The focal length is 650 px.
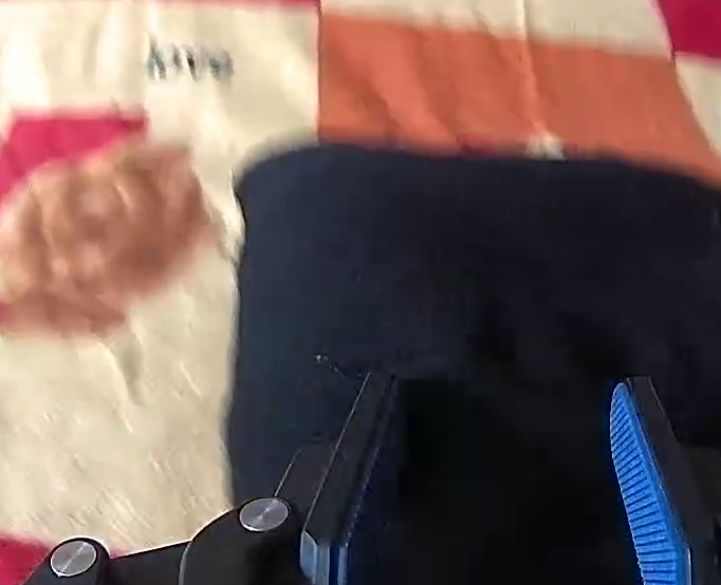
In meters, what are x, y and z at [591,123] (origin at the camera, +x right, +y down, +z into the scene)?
(0.137, -0.103, 0.366)

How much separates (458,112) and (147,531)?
27.7 centimetres

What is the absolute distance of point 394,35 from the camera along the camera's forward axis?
0.383 m

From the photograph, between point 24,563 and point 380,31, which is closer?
point 24,563

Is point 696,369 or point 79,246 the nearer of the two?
point 696,369

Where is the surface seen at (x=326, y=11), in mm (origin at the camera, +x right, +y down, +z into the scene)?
(-28, -176, 387)

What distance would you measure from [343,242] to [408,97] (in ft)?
0.664

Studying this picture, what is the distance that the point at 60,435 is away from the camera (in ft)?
0.622

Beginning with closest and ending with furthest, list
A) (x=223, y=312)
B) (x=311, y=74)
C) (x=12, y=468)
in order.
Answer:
(x=12, y=468)
(x=223, y=312)
(x=311, y=74)

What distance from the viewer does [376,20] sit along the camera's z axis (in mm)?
387

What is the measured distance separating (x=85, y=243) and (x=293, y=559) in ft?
0.712

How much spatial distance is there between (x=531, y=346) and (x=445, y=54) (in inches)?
10.69

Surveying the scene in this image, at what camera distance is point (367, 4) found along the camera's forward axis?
393 millimetres

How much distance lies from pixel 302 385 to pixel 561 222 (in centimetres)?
8.9

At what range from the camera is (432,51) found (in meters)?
0.380

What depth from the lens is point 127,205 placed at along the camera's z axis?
11.08 inches

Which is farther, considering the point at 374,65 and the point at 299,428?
the point at 374,65

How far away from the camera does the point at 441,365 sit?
159 millimetres

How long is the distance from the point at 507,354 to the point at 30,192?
0.242 m

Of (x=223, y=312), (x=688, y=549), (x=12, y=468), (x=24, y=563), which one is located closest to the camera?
(x=688, y=549)

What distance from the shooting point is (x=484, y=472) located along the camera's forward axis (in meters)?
0.148

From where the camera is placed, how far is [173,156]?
1.023ft

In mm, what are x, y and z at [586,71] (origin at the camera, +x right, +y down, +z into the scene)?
(144, -145, 389)
